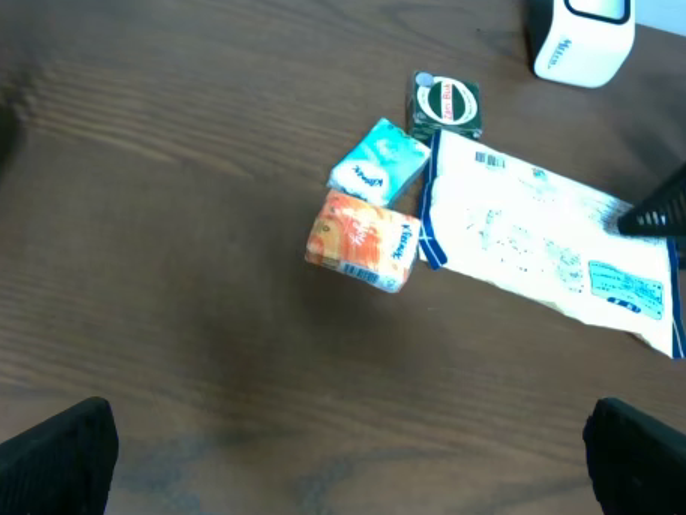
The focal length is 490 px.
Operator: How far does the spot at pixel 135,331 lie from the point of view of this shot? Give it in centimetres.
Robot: 31.6 centimetres
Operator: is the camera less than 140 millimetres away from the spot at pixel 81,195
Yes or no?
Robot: No
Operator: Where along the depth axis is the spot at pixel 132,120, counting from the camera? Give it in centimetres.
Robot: 38.8 centimetres
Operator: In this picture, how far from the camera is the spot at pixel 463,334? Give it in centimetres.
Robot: 35.8 centimetres
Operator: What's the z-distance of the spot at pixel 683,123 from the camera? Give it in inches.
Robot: 20.3 inches
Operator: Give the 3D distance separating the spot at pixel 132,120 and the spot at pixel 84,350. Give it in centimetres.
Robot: 18.7 centimetres
